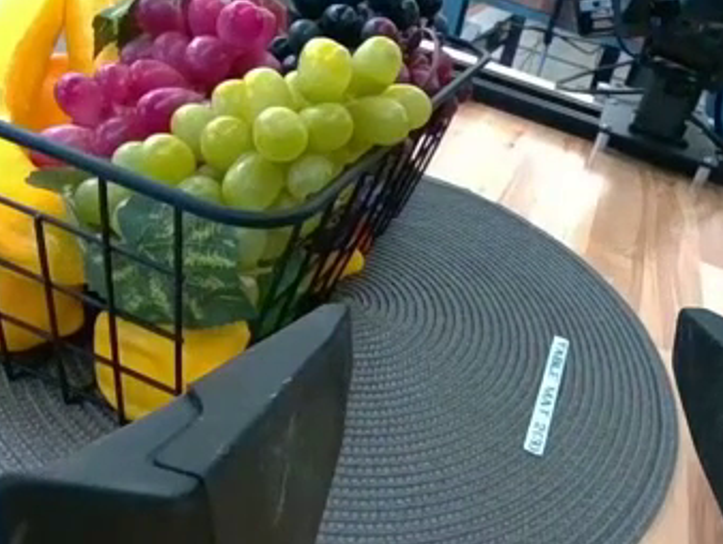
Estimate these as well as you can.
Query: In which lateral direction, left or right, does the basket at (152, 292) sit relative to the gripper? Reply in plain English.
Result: Looks like left.
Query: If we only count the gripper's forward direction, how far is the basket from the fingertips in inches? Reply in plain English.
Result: Roughly 4.4 inches ahead of the tips.
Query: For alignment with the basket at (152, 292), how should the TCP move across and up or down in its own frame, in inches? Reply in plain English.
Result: You'd move 4.5 inches left and 1.8 inches down.
